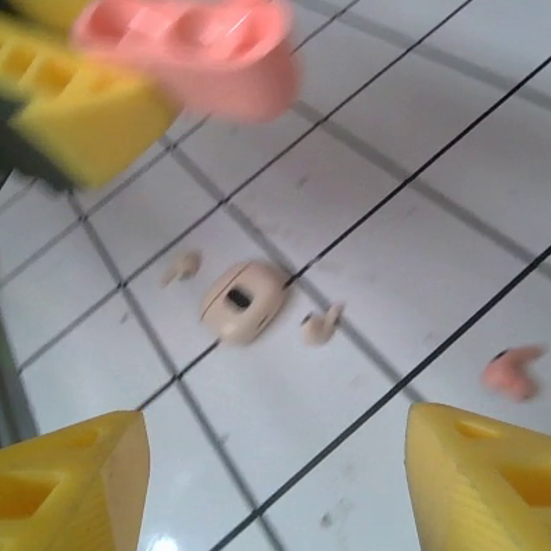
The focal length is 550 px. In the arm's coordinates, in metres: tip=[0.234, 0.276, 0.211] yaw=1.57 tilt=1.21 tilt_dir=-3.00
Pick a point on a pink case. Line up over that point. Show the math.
Pink case: at (186, 13)
Spot straight below the gripper: below the picture
Offset right in the picture ≈ -0.009 m
Offset up in the picture ≈ 0.094 m
Picture right, in the arm's axes = (cos(yaw), sin(yaw)) = (cos(1.57), sin(1.57)) = (0.001, 1.000)
Picture up, in the arm's axes = (-sin(yaw), cos(yaw)) = (-1.000, 0.001)
Move = offset right × picture right + offset up × picture up = -0.009 × (0.001, 1.000) + 0.094 × (-1.000, 0.001) = (-0.094, -0.009) m
Target = tip + move = (0.234, 0.276) + (-0.094, -0.009) = (0.140, 0.267) m
Distance to move = √((-0.094)² + (-0.009)²) = 0.094 m
Lined up to begin with (within 0.02 m)? 0.094 ≥ 0.02, so no
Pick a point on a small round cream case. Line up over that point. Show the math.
Small round cream case: at (242, 301)
Spot straight below the gripper: below the picture
Offset right in the picture ≈ -0.081 m
Offset up in the picture ≈ 0.154 m
Picture right, in the arm's axes = (cos(yaw), sin(yaw)) = (cos(1.57), sin(1.57)) = (0.001, 1.000)
Picture up, in the arm's axes = (-sin(yaw), cos(yaw)) = (-1.000, 0.001)
Move = offset right × picture right + offset up × picture up = -0.081 × (0.001, 1.000) + 0.154 × (-1.000, 0.001) = (-0.154, -0.081) m
Target = tip + move = (0.234, 0.276) + (-0.154, -0.081) = (0.080, 0.195) m
Distance to move = √((-0.154)² + (-0.081)²) = 0.174 m
Lined up to begin with (within 0.02 m)? 0.174 ≥ 0.02, so no
